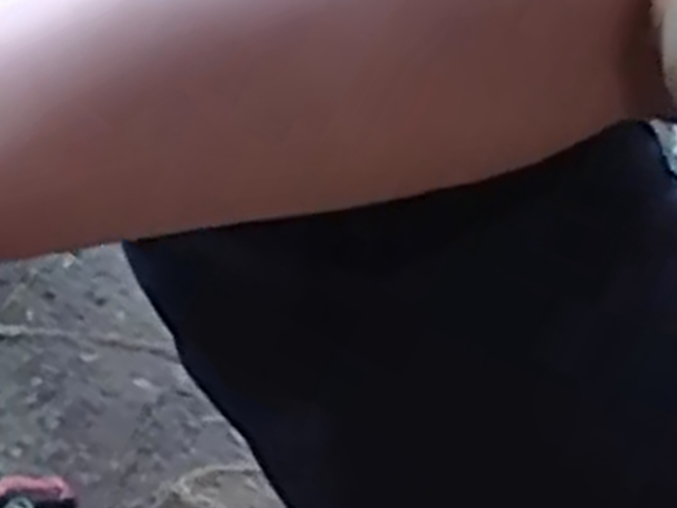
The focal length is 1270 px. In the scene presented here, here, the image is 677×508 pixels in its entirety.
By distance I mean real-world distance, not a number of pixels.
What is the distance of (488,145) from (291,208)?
2.16 inches

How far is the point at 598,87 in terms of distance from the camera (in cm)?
33.8

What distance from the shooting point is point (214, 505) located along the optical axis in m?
0.684

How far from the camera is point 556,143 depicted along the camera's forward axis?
1.135 feet

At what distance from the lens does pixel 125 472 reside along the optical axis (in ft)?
2.267

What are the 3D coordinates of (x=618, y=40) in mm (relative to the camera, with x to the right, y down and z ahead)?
(70, -53, 332)

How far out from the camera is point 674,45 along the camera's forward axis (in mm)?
303

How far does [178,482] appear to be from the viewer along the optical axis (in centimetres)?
68.1

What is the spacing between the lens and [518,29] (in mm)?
323

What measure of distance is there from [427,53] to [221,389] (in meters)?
0.150

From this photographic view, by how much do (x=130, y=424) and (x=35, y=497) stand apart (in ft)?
0.308

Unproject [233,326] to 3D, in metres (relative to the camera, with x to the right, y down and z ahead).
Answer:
(-0.033, 0.022, 0.391)

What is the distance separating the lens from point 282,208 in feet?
1.085

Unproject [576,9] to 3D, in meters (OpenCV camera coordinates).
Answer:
(0.058, -0.060, 0.324)

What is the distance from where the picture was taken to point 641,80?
34.0 cm
